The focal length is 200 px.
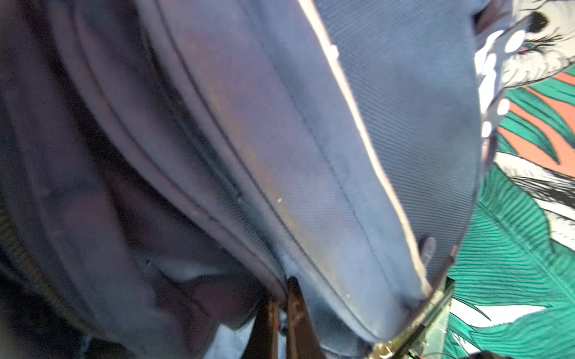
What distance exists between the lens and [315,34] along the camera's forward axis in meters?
0.060

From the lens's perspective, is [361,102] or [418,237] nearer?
[361,102]

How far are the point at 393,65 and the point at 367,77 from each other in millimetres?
17

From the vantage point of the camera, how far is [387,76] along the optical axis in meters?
0.084

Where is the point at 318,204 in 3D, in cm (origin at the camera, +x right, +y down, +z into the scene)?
(1.4, 1.1, 8.0)

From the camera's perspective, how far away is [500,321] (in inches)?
20.52

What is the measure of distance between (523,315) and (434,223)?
0.669 meters

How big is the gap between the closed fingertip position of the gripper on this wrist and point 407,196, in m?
0.080

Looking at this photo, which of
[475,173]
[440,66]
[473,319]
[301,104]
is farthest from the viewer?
[473,319]

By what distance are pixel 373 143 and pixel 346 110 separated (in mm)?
26

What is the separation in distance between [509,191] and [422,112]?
0.619 m

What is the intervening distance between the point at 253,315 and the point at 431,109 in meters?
0.133

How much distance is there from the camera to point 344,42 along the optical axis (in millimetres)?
70

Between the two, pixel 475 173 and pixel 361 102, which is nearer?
pixel 361 102

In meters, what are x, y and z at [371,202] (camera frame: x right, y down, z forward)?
(0.040, 0.012, 0.092)

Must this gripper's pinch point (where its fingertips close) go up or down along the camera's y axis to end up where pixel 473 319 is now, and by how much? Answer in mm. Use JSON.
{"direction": "down", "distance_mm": 331}

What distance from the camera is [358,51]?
7.3cm

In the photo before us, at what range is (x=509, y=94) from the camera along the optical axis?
47.7 cm

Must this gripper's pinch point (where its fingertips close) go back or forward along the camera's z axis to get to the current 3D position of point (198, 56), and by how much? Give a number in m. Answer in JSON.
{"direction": "back", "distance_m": 0.045}

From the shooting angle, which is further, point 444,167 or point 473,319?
point 473,319

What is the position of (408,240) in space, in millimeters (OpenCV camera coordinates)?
(68, 34, 110)

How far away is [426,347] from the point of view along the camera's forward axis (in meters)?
0.477

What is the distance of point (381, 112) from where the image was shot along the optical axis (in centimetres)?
8.6

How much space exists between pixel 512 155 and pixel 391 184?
628 mm

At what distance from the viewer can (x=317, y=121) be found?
6.7 cm

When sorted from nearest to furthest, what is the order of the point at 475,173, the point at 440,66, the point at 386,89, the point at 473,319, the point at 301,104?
the point at 301,104 < the point at 386,89 < the point at 440,66 < the point at 475,173 < the point at 473,319

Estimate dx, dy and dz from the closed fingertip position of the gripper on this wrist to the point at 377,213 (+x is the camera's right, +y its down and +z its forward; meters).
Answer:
(0.045, -0.034, 0.001)
